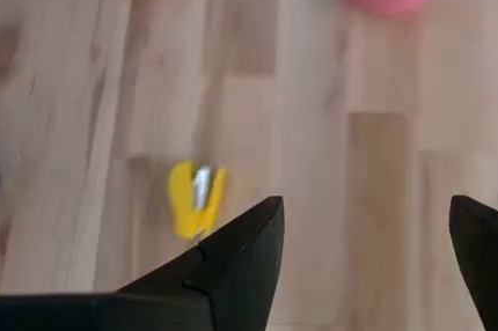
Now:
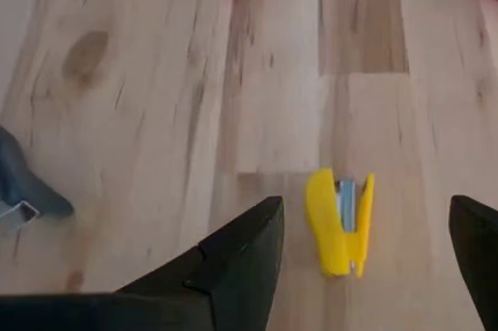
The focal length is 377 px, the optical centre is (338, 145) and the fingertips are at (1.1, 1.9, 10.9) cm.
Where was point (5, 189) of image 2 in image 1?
out of view
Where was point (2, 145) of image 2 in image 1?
out of view
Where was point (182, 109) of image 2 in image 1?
[85, 102]
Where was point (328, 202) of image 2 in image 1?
[185, 186]
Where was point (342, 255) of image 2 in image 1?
[191, 224]
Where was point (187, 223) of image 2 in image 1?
[87, 198]
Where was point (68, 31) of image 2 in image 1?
out of view
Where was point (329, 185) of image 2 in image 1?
[187, 174]
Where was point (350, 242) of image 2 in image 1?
[199, 215]
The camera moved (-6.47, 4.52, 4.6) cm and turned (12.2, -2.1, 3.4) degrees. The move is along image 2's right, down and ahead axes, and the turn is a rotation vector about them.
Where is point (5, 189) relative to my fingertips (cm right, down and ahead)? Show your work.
Match in image 1: out of view, so can't triangulate
Depth ≈ 12.9 cm
Right of the camera ≈ -11.6 cm
Down from the camera ≈ 1.5 cm
Offset = (right, down, depth) − fingertips = (-11.6, 1.5, 12.9) − (1.1, 1.9, 10.9) = (-12.7, -0.4, 2.0) cm
Between the fingers? no
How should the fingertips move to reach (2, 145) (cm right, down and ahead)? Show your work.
Match in image 1: out of view, so can't triangulate
Depth ≈ 14.2 cm
Right of the camera = (x − centre x) × depth / focal length = (2 − 338) × 14.2 / 377 = -12.7 cm
Down from the camera = (y − centre y) × depth / focal length = (145 − 145) × 14.2 / 377 = 0.0 cm
Offset = (right, down, depth) − fingertips = (-12.7, 0.0, 14.2) − (1.1, 1.9, 10.9) = (-13.8, -1.9, 3.3) cm
Between the fingers? no
